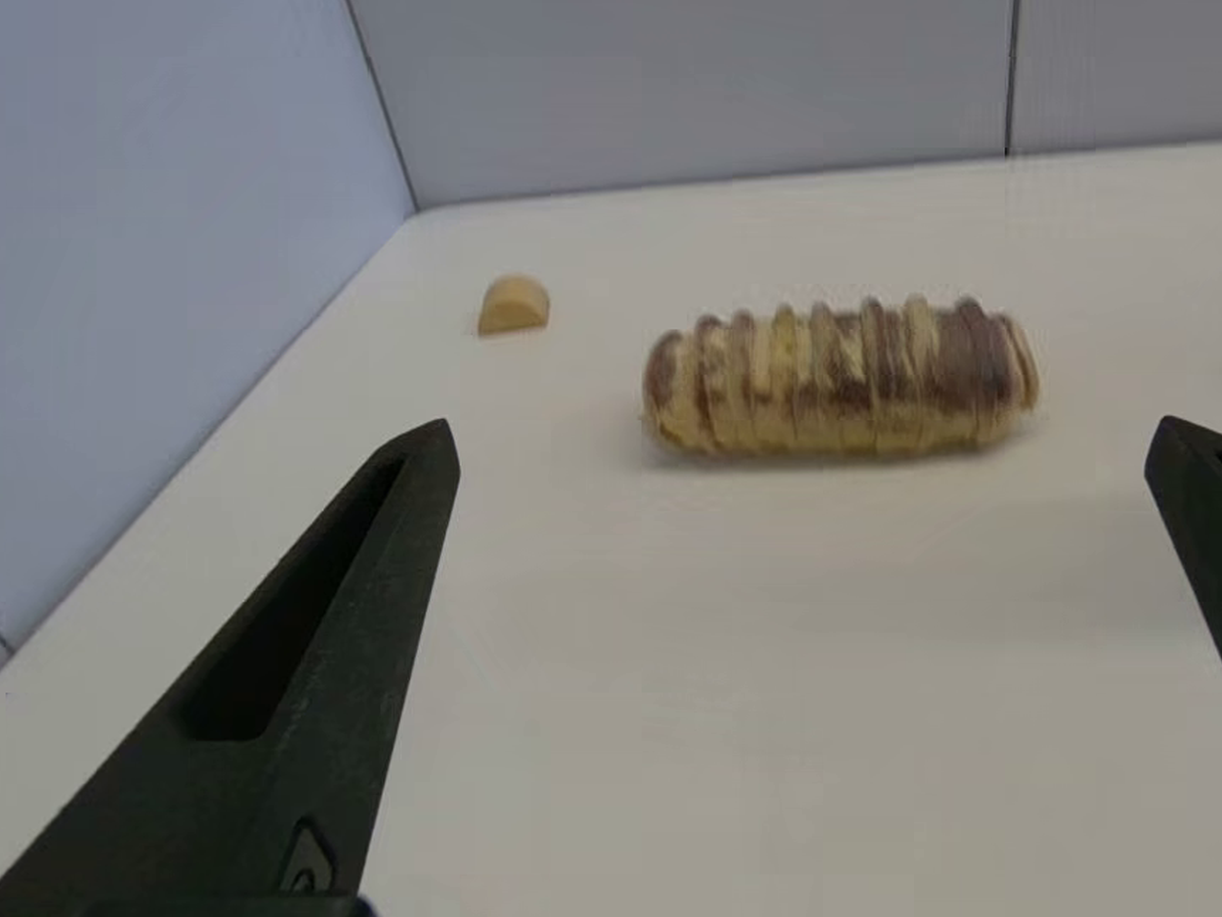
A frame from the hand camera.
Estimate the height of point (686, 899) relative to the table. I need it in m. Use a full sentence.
Measured up from the table, point (686, 899) is at 0.000 metres.
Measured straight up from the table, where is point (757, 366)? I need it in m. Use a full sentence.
Relative to the table, the height of point (757, 366) is 0.039 metres.
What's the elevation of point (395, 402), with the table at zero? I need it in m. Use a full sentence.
Point (395, 402) is 0.000 metres above the table.
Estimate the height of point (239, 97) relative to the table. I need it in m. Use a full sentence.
Relative to the table, the height of point (239, 97) is 0.117 metres.
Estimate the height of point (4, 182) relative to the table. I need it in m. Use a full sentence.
Measured up from the table, point (4, 182) is at 0.132 metres.
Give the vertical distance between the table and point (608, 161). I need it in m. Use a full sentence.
Point (608, 161) is 0.020 metres above the table.
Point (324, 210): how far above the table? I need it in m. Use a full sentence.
Point (324, 210) is 0.043 metres above the table.
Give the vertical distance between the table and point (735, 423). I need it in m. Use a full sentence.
Measured up from the table, point (735, 423) is at 0.021 metres.
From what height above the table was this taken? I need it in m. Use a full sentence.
The lens's height over the table is 0.221 metres.
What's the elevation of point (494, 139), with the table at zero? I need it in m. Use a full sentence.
Point (494, 139) is 0.041 metres above the table.
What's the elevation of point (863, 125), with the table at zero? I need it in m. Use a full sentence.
Relative to the table, the height of point (863, 125) is 0.028 metres.
